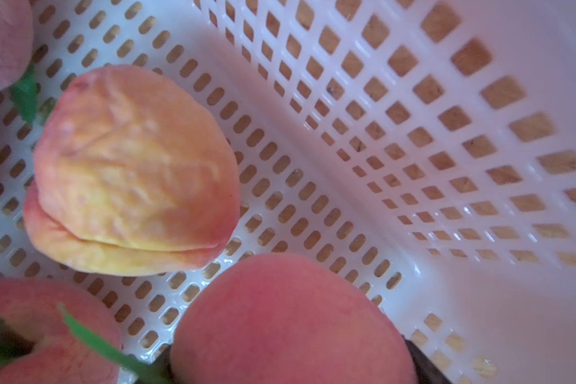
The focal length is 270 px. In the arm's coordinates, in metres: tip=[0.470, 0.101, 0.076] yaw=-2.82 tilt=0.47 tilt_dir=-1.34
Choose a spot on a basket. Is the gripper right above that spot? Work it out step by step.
Basket: at (451, 113)
Where the gripper would land: (288, 302)
Offset right in the picture ≈ 0.044 m
Offset up in the picture ≈ 0.075 m
Picture right, in the arm's axes = (cos(yaw), sin(yaw)) = (cos(-2.82), sin(-2.82)) = (-0.949, -0.316)
Picture up, in the arm's axes = (-sin(yaw), cos(yaw)) = (0.316, -0.949)
Move = offset right · picture right + offset up · picture up = 0.044 · (-0.949, -0.316) + 0.075 · (0.316, -0.949) = (-0.018, -0.085) m
Target = tip + move = (0.470, 0.101) + (-0.018, -0.085) = (0.452, 0.016) m
Distance to move = √((-0.018)² + (-0.085)²) = 0.087 m
Lined up (within 0.02 m)? 0.087 ≥ 0.02, so no
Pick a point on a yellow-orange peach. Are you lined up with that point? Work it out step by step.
Yellow-orange peach: at (133, 203)
Where the gripper would land: (288, 302)
Offset right in the picture ≈ -0.048 m
Offset up in the picture ≈ 0.050 m
Picture right, in the arm's axes = (cos(yaw), sin(yaw)) = (cos(-2.82), sin(-2.82)) = (-0.949, -0.316)
Picture up, in the arm's axes = (-sin(yaw), cos(yaw)) = (0.316, -0.949)
Move = offset right · picture right + offset up · picture up = -0.048 · (-0.949, -0.316) + 0.050 · (0.316, -0.949) = (0.061, -0.032) m
Target = tip + move = (0.470, 0.101) + (0.061, -0.032) = (0.531, 0.069) m
Distance to move = √(0.061² + (-0.032)²) = 0.069 m
Lined up (within 0.02 m)? 0.069 ≥ 0.02, so no
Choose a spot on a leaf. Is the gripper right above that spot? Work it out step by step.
Leaf: at (149, 373)
Where the gripper would land: (288, 302)
Offset right in the picture ≈ -0.038 m
Offset up in the picture ≈ 0.009 m (measured in the arm's xy plane; from this camera angle, the point appears below the landing spot)
Picture right, in the arm's axes = (cos(yaw), sin(yaw)) = (cos(-2.82), sin(-2.82)) = (-0.949, -0.316)
Picture up, in the arm's axes = (-sin(yaw), cos(yaw)) = (0.316, -0.949)
Move = offset right · picture right + offset up · picture up = -0.038 · (-0.949, -0.316) + 0.009 · (0.316, -0.949) = (0.039, 0.003) m
Target = tip + move = (0.470, 0.101) + (0.039, 0.003) = (0.509, 0.104) m
Distance to move = √(0.039² + 0.003²) = 0.039 m
Lined up (within 0.02 m)? 0.039 ≥ 0.02, so no
